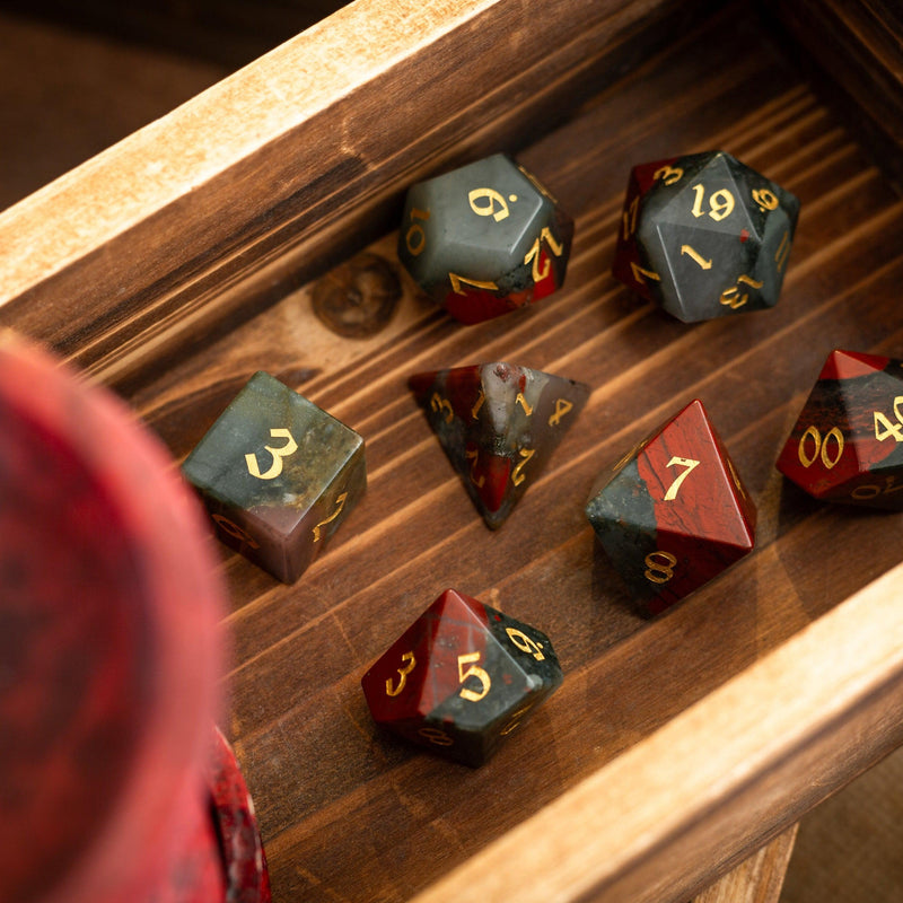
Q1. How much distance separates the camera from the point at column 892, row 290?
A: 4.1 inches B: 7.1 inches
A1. B

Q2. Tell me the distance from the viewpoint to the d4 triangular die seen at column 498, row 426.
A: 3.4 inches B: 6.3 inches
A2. B

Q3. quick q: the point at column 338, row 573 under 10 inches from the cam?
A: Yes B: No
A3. A

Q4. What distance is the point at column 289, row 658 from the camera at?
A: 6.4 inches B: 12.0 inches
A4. A

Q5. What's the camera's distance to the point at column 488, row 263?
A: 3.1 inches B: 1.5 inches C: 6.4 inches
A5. C

